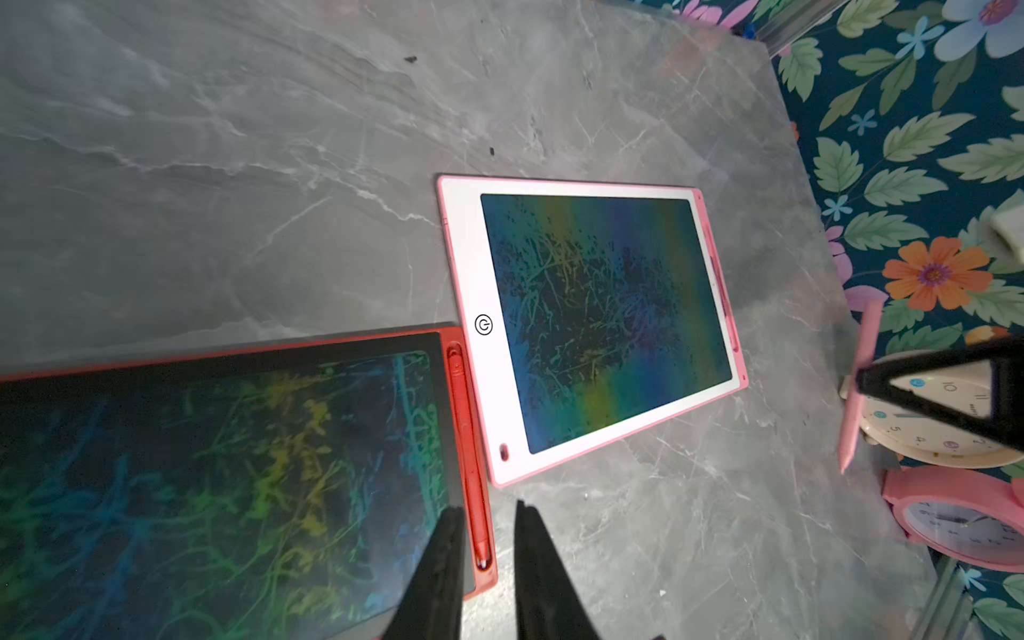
**Question:** From this vantage point, how far off is the pink tablet in centimeters? Format: JSON
**Answer:** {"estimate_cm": 27.2}

**Question:** Say the depth of the red pen @ (464, 416). In centimeters, please. Format: JSON
**Answer:** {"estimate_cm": 21.4}

**Question:** The pink tablet — how wide is it in reality in centimeters? Format: JSON
**Answer:** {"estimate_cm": 18.7}

